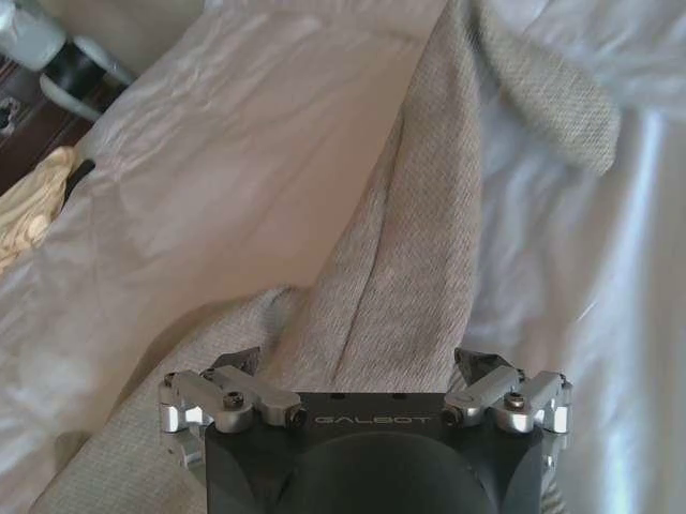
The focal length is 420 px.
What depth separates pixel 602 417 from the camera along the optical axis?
0.255m

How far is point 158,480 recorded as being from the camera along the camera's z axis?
36.5 cm

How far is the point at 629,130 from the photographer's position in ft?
1.077

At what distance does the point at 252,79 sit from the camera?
2.685ft

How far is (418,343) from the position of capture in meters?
0.302

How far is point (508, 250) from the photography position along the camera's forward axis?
35.0 centimetres

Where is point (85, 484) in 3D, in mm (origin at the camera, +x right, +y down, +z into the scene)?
(-220, 196, 363)

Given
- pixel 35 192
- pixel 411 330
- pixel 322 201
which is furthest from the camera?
pixel 35 192

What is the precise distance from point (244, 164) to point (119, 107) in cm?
95.7

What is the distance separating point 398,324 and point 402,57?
410mm

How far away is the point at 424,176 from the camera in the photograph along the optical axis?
13.08 inches

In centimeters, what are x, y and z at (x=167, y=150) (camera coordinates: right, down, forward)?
(-37.0, -24.1, 91.3)

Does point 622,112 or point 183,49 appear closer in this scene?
point 622,112

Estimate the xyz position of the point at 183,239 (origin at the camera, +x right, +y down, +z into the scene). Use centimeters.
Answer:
(-24.4, -3.4, 66.5)

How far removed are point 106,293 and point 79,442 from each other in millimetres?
291

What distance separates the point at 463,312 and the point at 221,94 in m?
0.785

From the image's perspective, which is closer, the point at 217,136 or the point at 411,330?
the point at 411,330

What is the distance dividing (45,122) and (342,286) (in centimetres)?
303.9

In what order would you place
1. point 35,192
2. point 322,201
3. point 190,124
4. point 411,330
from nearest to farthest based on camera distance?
point 411,330
point 322,201
point 190,124
point 35,192

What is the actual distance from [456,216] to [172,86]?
117.9 centimetres

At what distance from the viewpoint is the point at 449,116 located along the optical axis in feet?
1.093

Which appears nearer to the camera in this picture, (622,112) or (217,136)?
(622,112)

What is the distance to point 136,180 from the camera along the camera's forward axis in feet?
3.052
